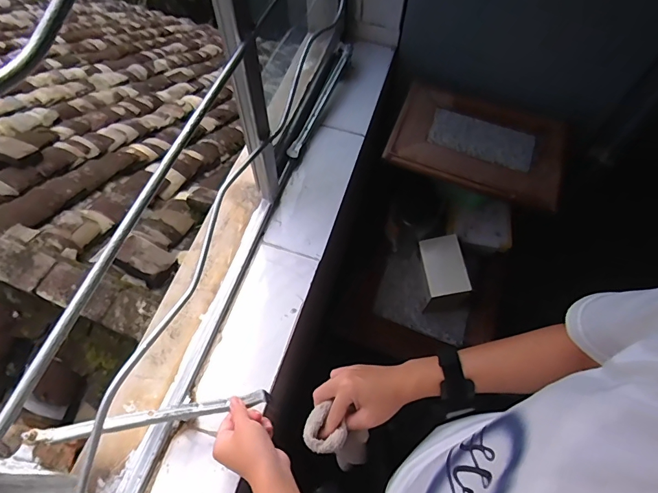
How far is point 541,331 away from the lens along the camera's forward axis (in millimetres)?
434

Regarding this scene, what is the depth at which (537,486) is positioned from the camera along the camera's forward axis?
0.23 m

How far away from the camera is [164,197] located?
6.694ft

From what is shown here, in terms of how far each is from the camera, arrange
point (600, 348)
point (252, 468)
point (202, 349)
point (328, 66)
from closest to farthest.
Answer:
point (600, 348) < point (252, 468) < point (202, 349) < point (328, 66)

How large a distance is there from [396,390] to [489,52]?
2.364 feet

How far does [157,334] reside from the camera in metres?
0.41

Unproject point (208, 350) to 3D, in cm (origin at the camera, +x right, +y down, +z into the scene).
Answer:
(-16.9, 14.6, 57.4)

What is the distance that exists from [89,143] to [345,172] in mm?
2054

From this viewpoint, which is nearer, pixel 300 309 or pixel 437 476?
pixel 437 476

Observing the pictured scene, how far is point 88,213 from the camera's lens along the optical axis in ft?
5.65

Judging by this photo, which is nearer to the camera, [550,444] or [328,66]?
[550,444]

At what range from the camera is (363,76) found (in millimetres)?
857

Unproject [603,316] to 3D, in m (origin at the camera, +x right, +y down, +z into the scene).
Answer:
(0.220, 0.056, 0.328)

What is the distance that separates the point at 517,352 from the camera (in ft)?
1.43

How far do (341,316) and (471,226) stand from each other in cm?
35.3

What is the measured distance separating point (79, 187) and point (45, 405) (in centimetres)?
98.0

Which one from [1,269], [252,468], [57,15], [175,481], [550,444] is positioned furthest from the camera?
[1,269]

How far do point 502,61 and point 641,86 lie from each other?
26.9cm

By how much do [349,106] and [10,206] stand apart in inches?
61.81

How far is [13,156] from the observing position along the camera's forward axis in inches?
75.80

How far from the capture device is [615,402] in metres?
0.23

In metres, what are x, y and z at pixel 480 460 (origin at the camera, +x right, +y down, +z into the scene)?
(0.113, 0.160, 0.306)

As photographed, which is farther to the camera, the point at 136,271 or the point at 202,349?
the point at 136,271
